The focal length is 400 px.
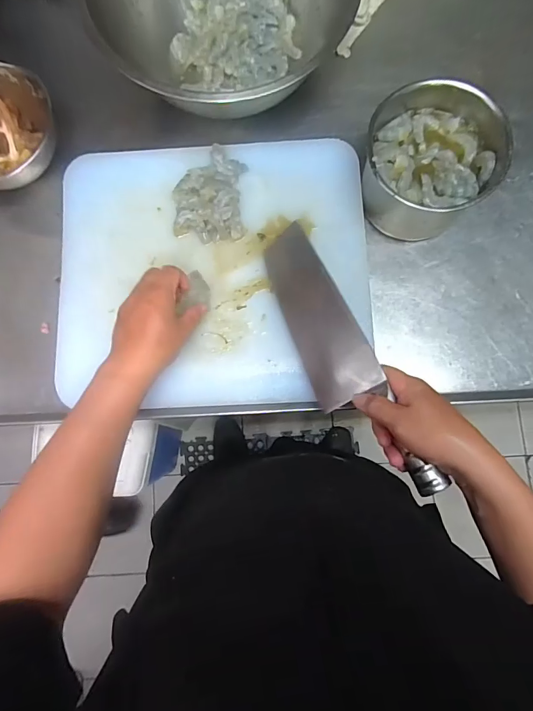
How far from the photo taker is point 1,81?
54.5 centimetres

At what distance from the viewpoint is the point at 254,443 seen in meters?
1.30

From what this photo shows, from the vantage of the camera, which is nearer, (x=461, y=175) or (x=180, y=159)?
(x=461, y=175)

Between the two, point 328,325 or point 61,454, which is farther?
point 328,325

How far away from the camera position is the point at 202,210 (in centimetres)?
48.6

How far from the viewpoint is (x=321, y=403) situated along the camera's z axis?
1.500ft

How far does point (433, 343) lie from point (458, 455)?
20.6 cm

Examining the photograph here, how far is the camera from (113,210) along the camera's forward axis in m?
0.51

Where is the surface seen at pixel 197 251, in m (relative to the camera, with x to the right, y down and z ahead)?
(-0.090, -0.135, 0.517)

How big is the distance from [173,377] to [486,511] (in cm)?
35.1

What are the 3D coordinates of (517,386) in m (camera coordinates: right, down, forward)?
(0.313, 0.039, 0.493)

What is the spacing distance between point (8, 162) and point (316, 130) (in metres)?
0.42

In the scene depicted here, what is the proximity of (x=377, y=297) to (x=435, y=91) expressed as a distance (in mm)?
248

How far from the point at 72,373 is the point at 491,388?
1.729ft

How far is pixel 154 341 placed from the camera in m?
0.40

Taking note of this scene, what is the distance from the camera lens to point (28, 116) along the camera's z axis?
583 millimetres

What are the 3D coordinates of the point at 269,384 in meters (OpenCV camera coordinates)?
(0.004, 0.036, 0.483)

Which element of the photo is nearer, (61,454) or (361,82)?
(61,454)

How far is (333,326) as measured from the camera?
439 mm

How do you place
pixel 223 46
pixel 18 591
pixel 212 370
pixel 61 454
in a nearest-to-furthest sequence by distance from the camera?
pixel 18 591 → pixel 61 454 → pixel 212 370 → pixel 223 46

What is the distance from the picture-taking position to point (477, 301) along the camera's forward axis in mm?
515

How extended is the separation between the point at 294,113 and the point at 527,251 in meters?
0.38

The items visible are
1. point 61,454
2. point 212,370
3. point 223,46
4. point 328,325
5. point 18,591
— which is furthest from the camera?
point 223,46
